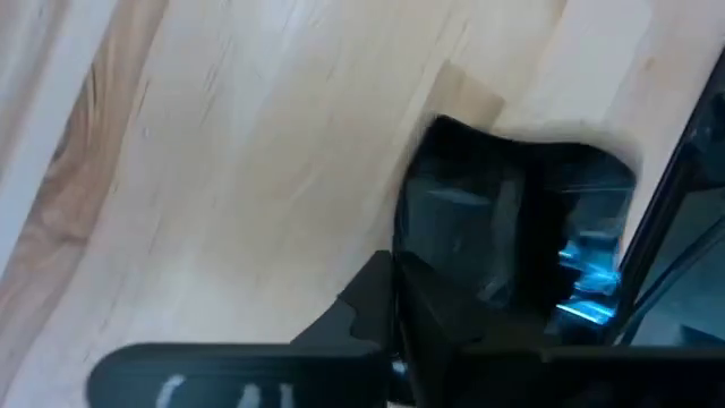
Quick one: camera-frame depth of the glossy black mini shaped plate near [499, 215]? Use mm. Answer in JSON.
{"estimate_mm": 141}
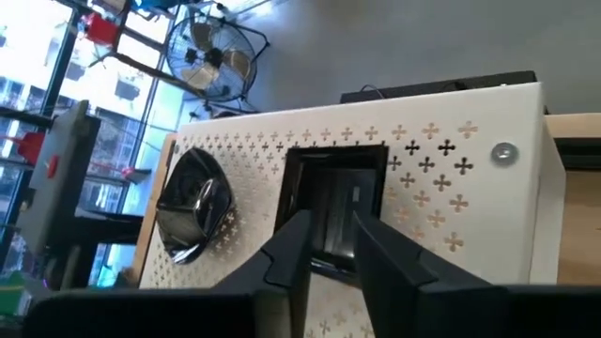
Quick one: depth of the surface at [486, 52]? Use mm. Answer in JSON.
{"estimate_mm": 1111}
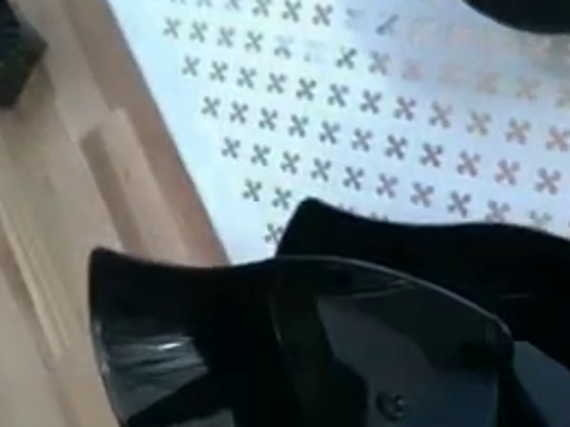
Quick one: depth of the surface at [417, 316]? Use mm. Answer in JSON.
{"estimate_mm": 126}
